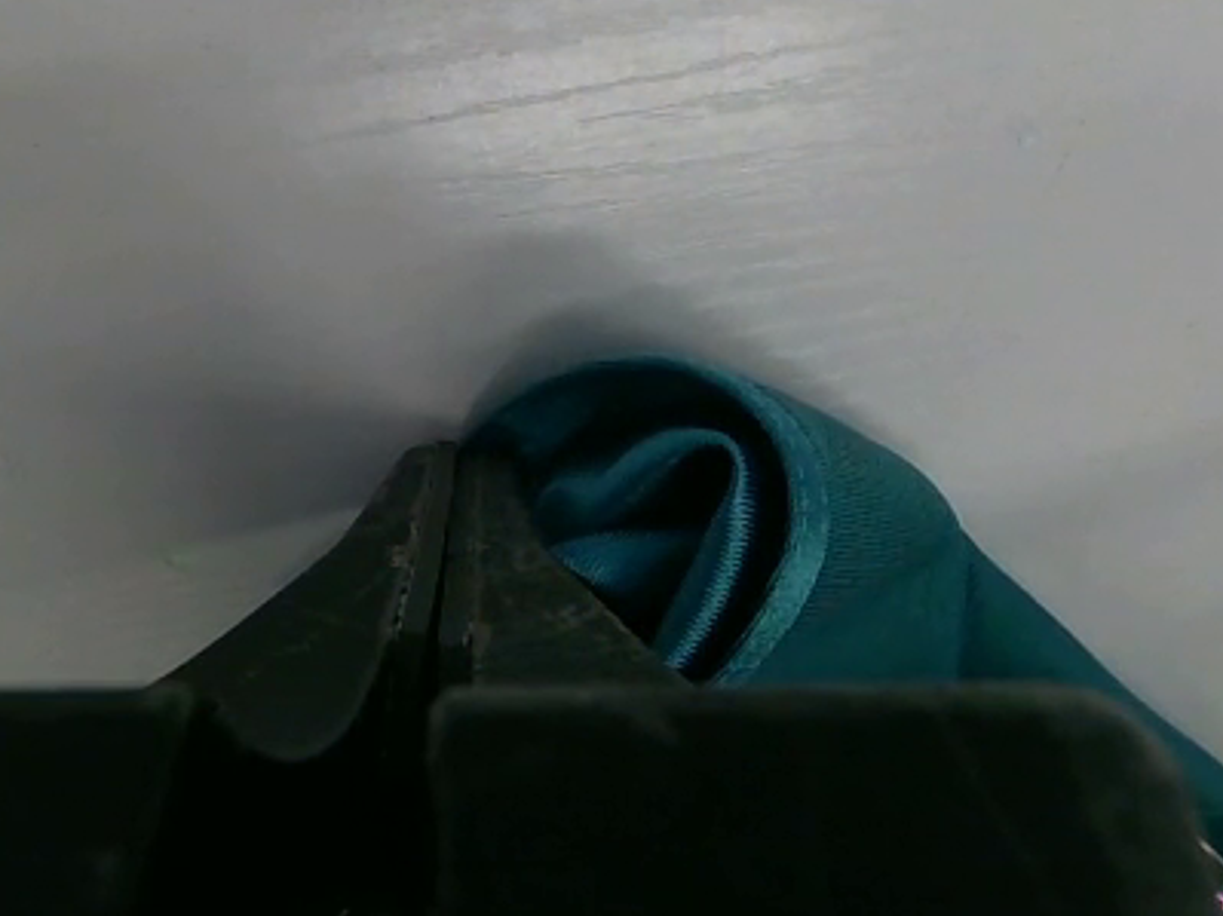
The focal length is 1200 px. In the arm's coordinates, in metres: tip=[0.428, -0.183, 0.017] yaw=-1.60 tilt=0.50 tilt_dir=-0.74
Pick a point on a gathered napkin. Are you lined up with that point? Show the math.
Gathered napkin: at (764, 543)
Spot straight below the gripper: (455, 464)
Error right in the image ≈ 0.035 m
Error up in the image ≈ -0.010 m
Image right, in the arm's axes = (cos(yaw), sin(yaw)) = (cos(-1.60), sin(-1.60)) = (-0.029, -1.000)
Image up, in the arm's axes = (-sin(yaw), cos(yaw)) = (1.000, -0.029)
Move = error right × image right + error up × image up = 0.035 × (-0.029, -1.000) + (-0.010) × (1.000, -0.029) = (-0.011, -0.035) m
Goal = tip + move = (0.428, -0.183) + (-0.011, -0.035) = (0.417, -0.218) m
Length of the move = √((-0.011)² + (-0.035)²) = 0.037 m
Lined up (within 0.02 m)? 0.037 ≥ 0.02, so no
